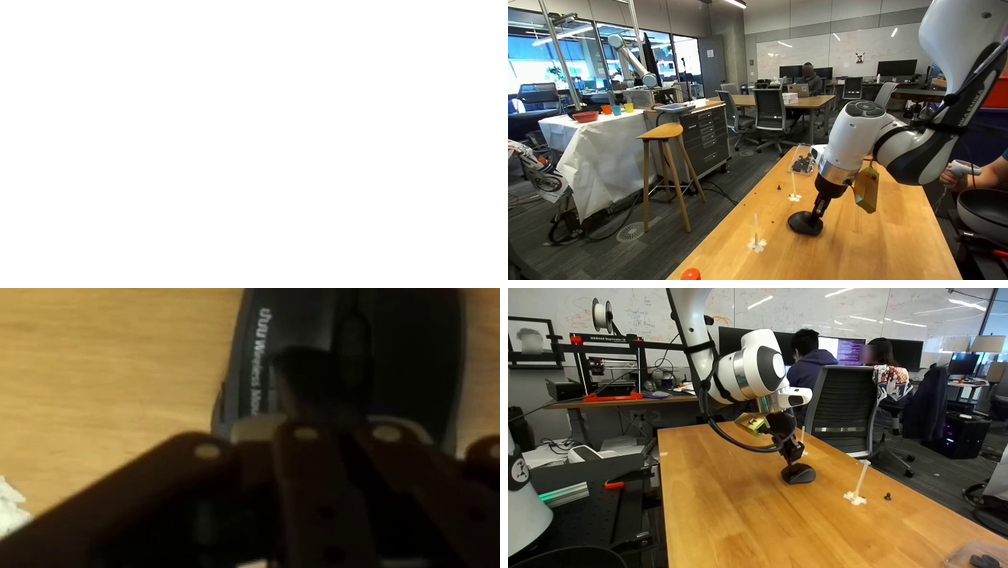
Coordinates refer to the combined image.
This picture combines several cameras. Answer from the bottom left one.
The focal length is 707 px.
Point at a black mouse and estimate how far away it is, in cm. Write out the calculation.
Pixel: (417, 350)
Endpoints: (231, 341), (466, 358)
Apparent size = sqrt((466 - 231)**2 + (358 - 341)**2) = 236 px
Real size ~ 5.6 cm
Depth = focal length * real size / apparent size = 707 * 5.6 / 236 = 16.8 cm
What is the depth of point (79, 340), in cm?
21.4
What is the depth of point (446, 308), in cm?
16.9
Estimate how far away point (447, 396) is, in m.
0.168
